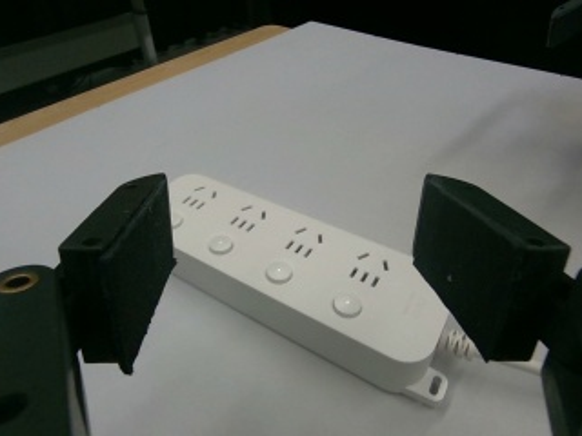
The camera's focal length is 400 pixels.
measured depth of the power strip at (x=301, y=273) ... 22.7cm
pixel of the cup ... no cup in view
